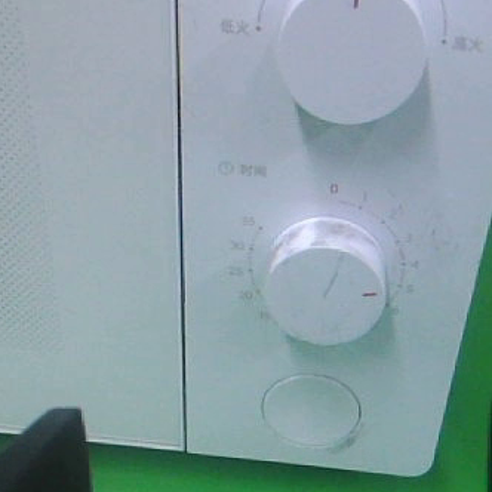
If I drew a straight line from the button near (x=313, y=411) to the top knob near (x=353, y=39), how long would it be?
14.0 centimetres
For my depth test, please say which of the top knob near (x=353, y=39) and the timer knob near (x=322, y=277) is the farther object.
the timer knob
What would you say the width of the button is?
3.5 centimetres
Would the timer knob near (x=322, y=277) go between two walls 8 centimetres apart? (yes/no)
yes
